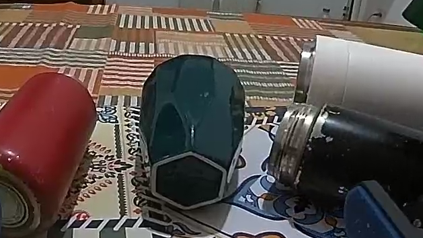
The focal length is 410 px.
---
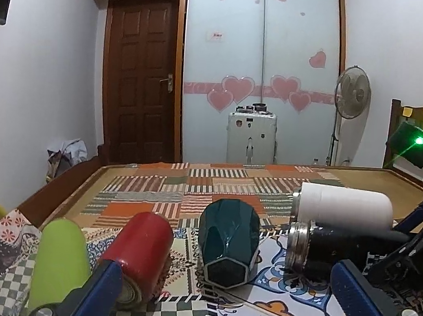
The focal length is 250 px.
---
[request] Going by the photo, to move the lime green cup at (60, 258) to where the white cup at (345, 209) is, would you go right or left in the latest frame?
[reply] right
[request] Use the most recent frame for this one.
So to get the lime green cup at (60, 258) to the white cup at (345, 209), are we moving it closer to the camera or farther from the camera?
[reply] farther
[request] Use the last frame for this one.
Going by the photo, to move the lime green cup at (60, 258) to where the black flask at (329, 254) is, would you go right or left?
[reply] right
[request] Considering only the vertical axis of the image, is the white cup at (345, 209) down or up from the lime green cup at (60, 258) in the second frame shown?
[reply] up
